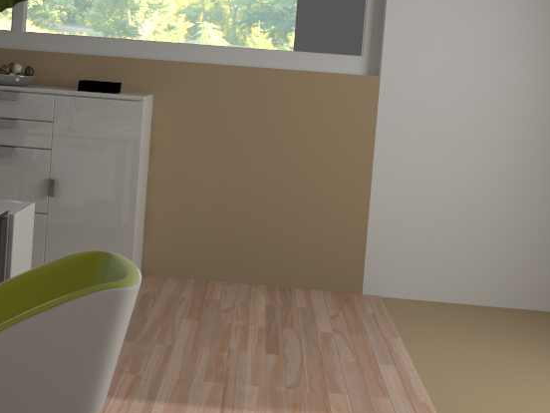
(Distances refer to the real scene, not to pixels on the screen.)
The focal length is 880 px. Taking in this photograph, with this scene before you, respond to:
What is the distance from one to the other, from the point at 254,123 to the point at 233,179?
357mm

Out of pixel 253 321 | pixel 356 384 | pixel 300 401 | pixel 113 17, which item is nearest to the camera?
pixel 300 401

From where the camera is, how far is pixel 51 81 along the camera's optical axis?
16.9 feet

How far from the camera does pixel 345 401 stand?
3679mm

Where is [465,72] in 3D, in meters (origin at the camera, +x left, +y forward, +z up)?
(-1.12, 5.16, 0.79)

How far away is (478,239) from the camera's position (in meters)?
5.33

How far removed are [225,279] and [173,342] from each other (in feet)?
3.94

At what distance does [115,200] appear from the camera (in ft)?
16.0

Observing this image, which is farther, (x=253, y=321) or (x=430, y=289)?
(x=430, y=289)

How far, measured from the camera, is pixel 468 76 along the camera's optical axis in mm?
5166

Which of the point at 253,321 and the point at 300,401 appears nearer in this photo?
the point at 300,401

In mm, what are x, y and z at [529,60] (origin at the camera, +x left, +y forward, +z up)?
(-1482, 5153, 855)

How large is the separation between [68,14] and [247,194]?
154 cm

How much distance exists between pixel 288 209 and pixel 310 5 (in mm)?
1233

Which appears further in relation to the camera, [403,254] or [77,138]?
[403,254]

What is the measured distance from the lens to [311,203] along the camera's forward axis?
17.3 ft

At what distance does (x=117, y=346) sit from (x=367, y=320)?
9.51 feet

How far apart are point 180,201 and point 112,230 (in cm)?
53

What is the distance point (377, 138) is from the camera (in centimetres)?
523

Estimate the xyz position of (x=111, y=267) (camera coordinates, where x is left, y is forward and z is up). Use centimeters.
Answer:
(42, 226, -16)

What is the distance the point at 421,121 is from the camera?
5.21m

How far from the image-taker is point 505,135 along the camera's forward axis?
5.23m

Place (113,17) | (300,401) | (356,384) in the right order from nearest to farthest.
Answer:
(300,401) < (356,384) < (113,17)
